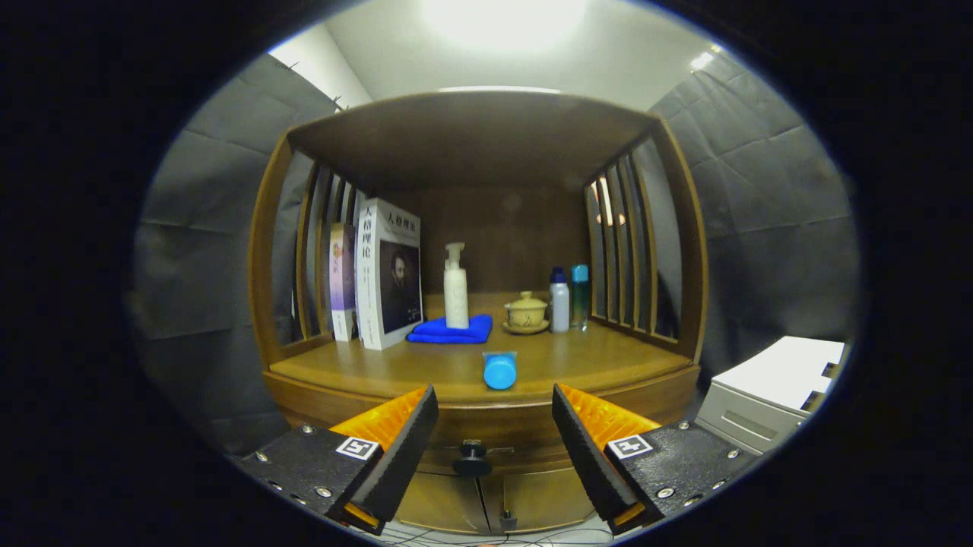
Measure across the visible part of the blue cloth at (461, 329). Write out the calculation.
Physical span ~ 15.2 cm
Edge pixels: (414, 329), (491, 329)
Span in pixels = 491 - 414 = 77 px
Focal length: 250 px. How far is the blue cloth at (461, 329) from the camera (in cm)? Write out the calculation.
Depth = focal length * physical span / span in pixels = 250 * 15.2 / 77 = 49.4 cm
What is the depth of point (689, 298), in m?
0.251
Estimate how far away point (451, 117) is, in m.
0.310
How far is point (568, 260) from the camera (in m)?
0.628
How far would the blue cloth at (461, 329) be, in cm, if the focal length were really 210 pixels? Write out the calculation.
Depth = focal length * physical span / span in pixels = 210 * 15.2 / 77 = 41.5 cm
